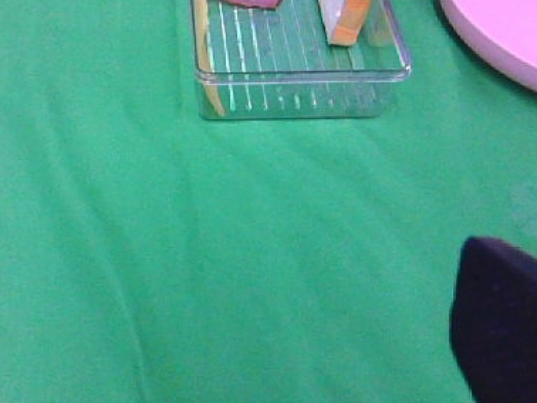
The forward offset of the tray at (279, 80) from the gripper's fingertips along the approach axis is 0.301 metres.
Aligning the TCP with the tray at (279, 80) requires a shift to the right.
